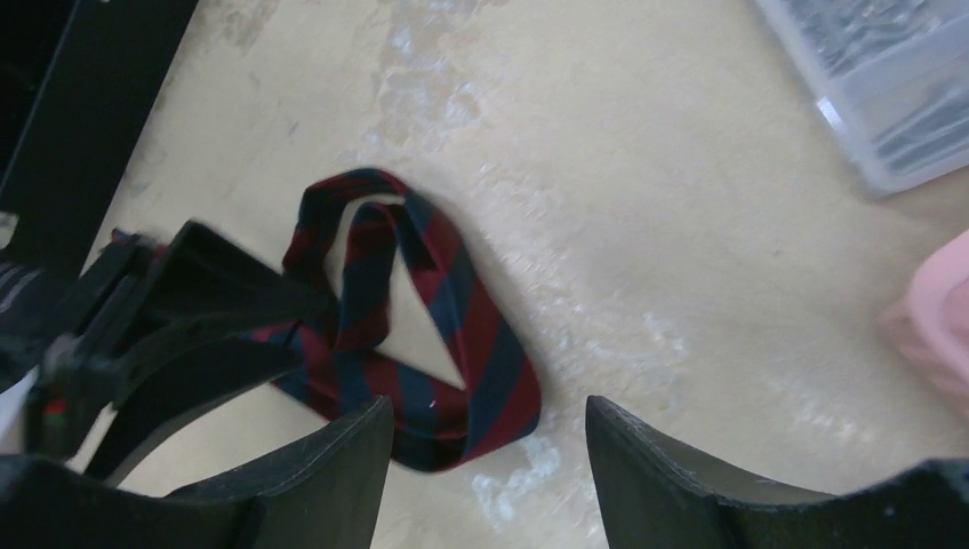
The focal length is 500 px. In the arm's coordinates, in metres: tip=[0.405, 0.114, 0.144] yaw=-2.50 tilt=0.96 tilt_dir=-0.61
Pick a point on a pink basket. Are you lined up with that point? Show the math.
Pink basket: at (923, 323)
Where the gripper would land if lowered vertically: (588, 381)
Offset right in the image ≈ 0.121 m
Offset up in the image ≈ 0.022 m
Image right, in the arm's axes = (cos(yaw), sin(yaw)) = (cos(-2.50), sin(-2.50)) = (-0.801, -0.598)
Image up, in the arm's axes = (-sin(yaw), cos(yaw)) = (0.598, -0.801)
Move = offset right × image right + offset up × image up = 0.121 × (-0.801, -0.598) + 0.022 × (0.598, -0.801) = (-0.084, -0.090) m
Target = tip + move = (0.405, 0.114) + (-0.084, -0.090) = (0.321, 0.024) m
Length of the move = √((-0.084)² + (-0.090)²) = 0.123 m
Lined up (within 0.02 m)? 0.123 ≥ 0.02, so no
